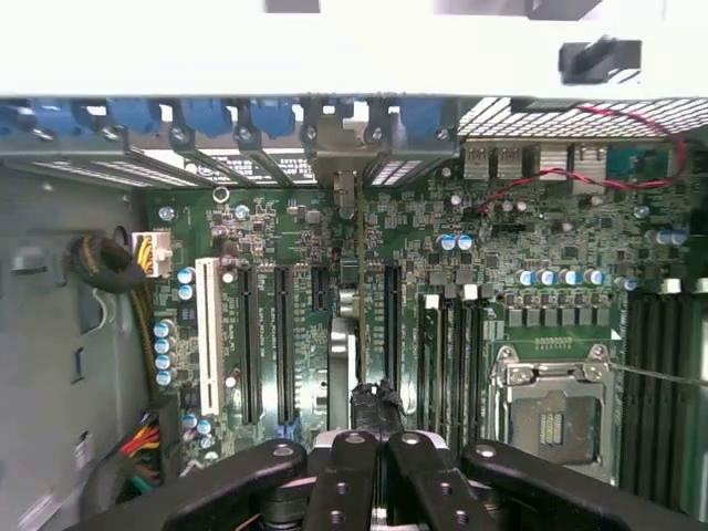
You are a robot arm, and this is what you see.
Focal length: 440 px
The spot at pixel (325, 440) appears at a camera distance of 112mm.
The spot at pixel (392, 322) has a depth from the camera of 248mm.
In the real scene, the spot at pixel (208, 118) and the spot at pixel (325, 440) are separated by 93mm, point to point.
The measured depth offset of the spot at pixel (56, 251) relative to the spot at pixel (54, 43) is 85mm.
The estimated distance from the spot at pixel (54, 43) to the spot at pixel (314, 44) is 54mm.
